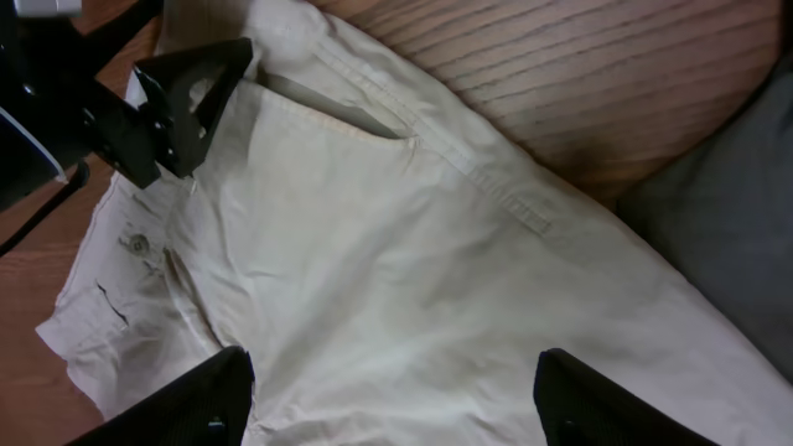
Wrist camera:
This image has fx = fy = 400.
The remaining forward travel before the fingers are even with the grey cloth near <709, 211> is 10.8 cm.
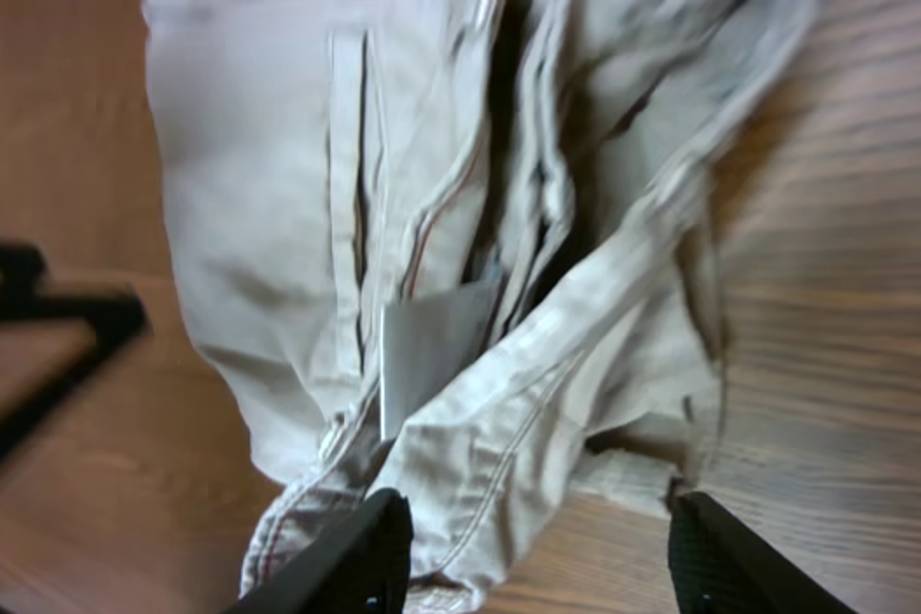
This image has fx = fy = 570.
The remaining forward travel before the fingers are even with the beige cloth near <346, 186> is 15.6 cm.
